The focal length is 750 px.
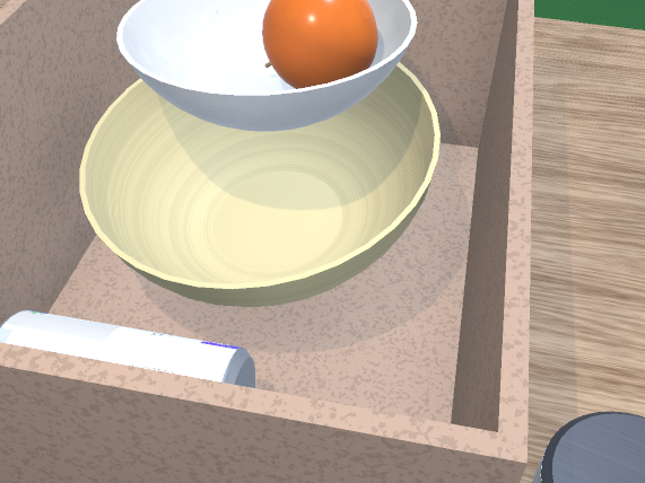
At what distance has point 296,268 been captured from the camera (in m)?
0.439

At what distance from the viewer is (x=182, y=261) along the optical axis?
1.439ft

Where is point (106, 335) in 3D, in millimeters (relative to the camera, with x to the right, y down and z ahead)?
(-103, 45, 358)

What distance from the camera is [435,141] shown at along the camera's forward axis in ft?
1.305

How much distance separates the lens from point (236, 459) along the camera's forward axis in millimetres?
228

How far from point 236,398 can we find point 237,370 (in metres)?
0.138

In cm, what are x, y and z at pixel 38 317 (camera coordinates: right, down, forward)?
(-13.9, 3.8, 36.9)

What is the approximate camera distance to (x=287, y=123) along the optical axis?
1.233 feet

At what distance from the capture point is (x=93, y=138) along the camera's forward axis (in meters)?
0.430

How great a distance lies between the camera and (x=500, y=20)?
507 millimetres

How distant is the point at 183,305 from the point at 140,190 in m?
0.074

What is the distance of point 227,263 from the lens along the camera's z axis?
446mm

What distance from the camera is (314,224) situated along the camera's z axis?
459 mm

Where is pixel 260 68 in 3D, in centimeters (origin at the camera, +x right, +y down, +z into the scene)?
(-3.7, -10.4, 45.5)

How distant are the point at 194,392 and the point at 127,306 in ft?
0.846
